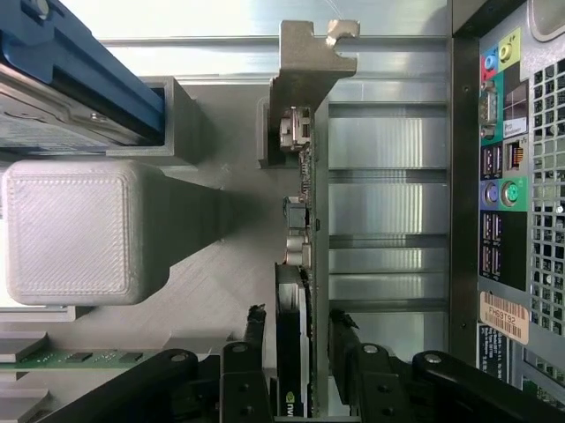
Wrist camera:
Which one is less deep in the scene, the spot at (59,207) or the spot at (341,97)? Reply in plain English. Comparing the spot at (59,207) with the spot at (341,97), the nearer to the camera is the spot at (59,207).
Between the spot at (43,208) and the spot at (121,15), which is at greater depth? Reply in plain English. Of the spot at (43,208) and the spot at (121,15), the one with the larger depth is the spot at (121,15).
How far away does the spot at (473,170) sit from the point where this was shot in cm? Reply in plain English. From where the picture was taken, the spot at (473,170) is about 19.2 centimetres away.
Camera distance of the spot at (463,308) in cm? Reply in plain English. The z-distance from the camera to the spot at (463,308) is 19.7 centimetres.
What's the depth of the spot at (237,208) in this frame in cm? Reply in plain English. The depth at the spot at (237,208) is 20.6 centimetres.
